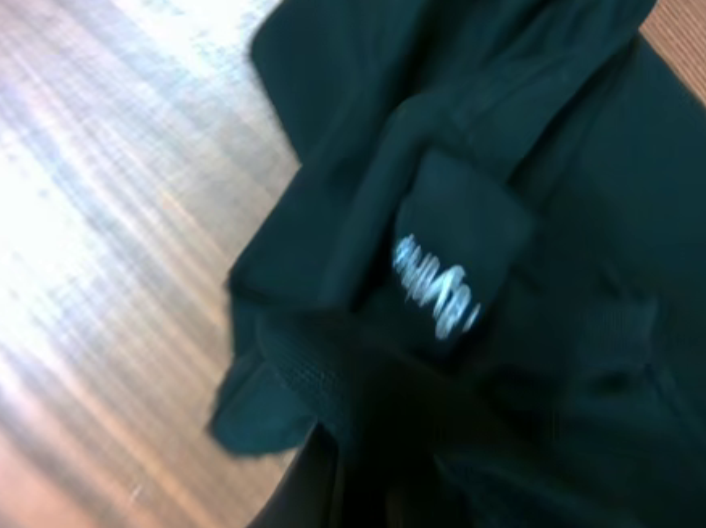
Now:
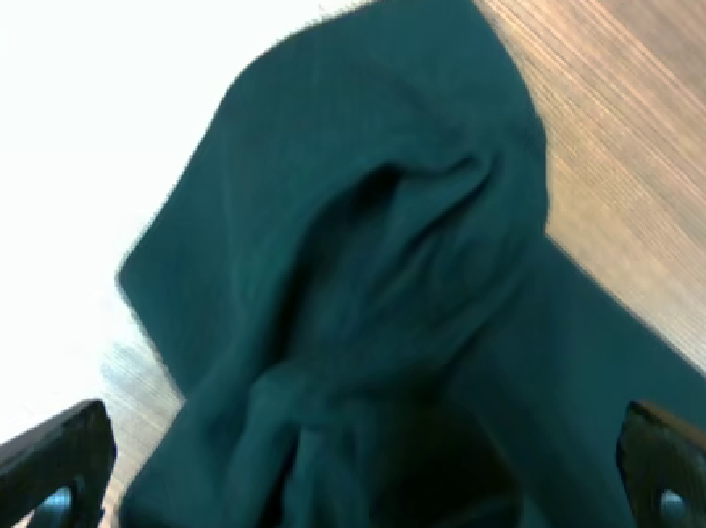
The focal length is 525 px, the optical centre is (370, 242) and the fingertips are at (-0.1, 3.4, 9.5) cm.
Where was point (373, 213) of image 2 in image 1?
out of view
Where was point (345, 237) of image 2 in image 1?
[465, 10]
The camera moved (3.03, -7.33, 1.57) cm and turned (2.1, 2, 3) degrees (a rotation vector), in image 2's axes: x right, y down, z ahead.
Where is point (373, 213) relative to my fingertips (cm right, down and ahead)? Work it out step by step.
Same point in image 1: out of view, so can't triangulate
Depth ≈ 18.6 cm
Right of the camera = (x - centre x) × depth / focal length = (373 - 370) × 18.6 / 525 = 0.1 cm
Down from the camera = (y - centre y) × depth / focal length = (213 - 242) × 18.6 / 525 = -1.0 cm
From the fingertips = (right, down, depth) - fingertips = (0.1, -1.0, 18.6) - (-0.1, 3.4, 9.5) = (0.2, -4.4, 9.1) cm
Between the fingers? no
